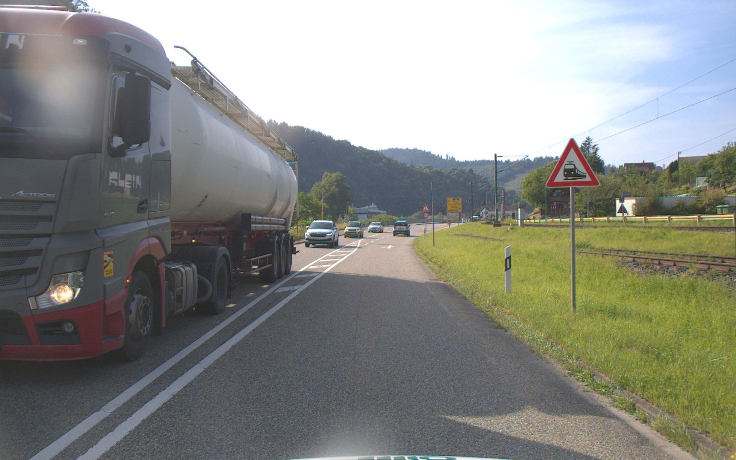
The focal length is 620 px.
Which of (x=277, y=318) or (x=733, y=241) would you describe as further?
(x=733, y=241)

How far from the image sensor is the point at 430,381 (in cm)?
615

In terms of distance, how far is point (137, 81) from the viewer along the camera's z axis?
6785mm

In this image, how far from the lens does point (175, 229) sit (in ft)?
26.3

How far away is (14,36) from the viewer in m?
6.82

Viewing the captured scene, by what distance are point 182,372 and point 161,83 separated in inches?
123

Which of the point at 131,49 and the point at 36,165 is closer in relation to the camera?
the point at 36,165

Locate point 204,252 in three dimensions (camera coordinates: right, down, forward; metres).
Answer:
(-2.99, 0.44, 10.95)

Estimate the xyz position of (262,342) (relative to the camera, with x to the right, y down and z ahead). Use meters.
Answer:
(-1.41, 1.40, 7.79)

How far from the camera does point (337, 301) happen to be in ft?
40.2

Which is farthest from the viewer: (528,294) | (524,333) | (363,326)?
(528,294)

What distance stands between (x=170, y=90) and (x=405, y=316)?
5.20 meters

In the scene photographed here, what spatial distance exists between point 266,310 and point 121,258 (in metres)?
4.38

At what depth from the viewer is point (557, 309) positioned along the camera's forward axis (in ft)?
30.4

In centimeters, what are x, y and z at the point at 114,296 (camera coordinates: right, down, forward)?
(-270, 69, 643)

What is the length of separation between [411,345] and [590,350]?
214 cm

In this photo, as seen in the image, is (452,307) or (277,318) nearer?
(277,318)

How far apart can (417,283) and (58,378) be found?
10911mm

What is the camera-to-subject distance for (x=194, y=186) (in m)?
9.75

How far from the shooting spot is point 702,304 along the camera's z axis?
31.3ft

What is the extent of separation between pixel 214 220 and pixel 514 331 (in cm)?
578

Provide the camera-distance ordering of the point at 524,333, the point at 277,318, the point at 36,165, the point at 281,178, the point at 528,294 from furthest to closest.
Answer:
the point at 281,178 > the point at 528,294 > the point at 277,318 > the point at 524,333 > the point at 36,165

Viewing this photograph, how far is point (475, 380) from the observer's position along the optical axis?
6130 mm
